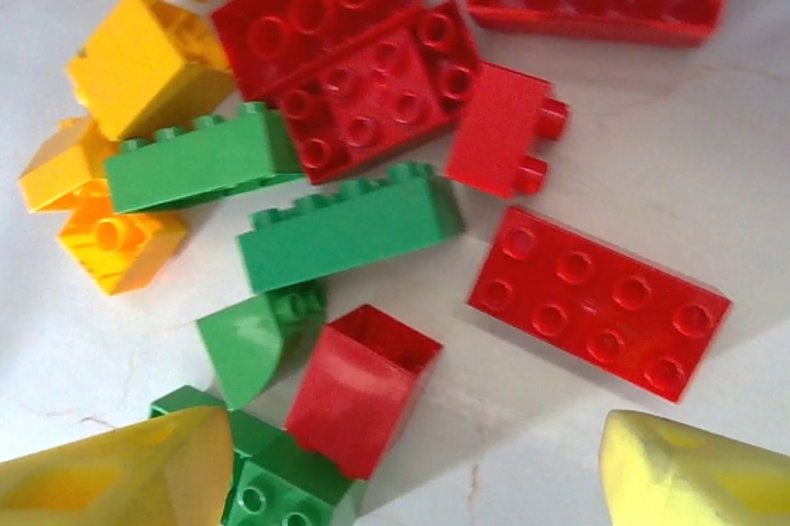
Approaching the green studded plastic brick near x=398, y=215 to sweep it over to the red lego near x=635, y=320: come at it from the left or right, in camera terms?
Left
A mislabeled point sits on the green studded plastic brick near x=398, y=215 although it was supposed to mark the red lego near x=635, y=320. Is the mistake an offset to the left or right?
Left
